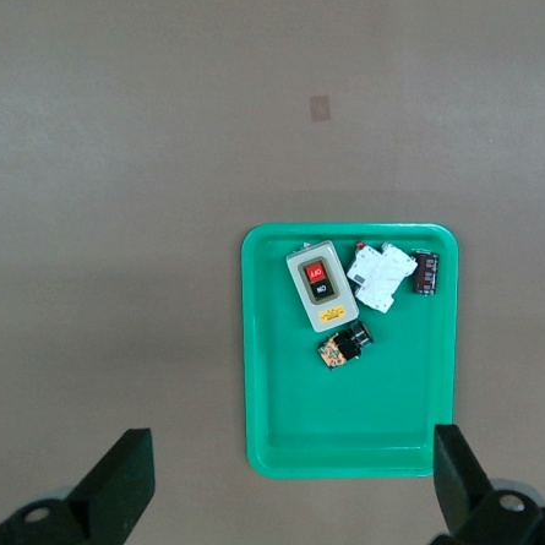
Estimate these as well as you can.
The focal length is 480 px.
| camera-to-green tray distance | 633 millimetres |
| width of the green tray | 267 millimetres |
